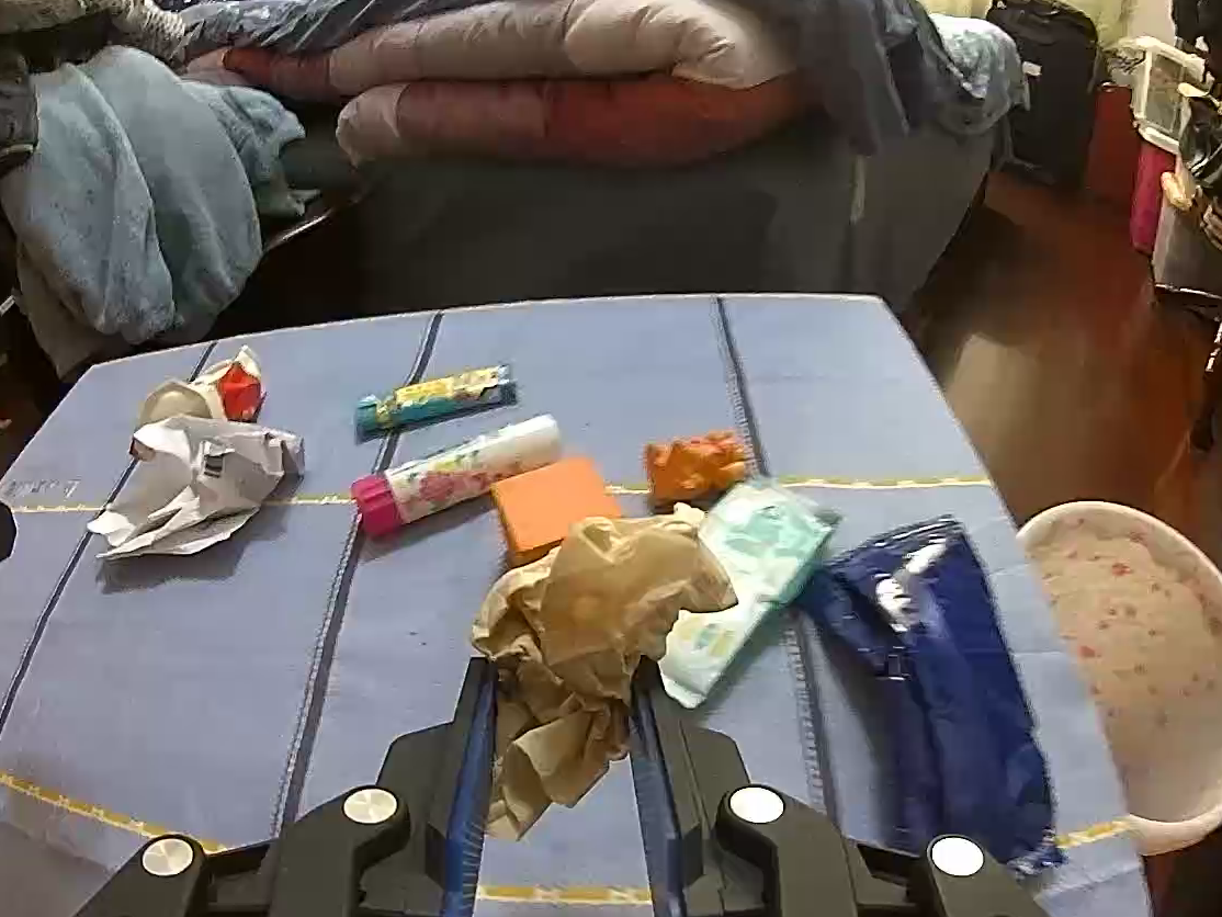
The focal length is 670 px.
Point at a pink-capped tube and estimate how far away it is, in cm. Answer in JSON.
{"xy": [460, 476], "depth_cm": 26.4}
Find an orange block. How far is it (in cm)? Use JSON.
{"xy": [547, 504], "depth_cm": 22.3}
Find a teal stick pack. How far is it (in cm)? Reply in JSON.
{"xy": [438, 399], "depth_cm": 31.7}
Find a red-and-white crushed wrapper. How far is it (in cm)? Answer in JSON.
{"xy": [207, 394], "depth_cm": 29.7}
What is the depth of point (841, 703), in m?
0.20
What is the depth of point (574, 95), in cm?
52.6
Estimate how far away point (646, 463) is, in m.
0.26
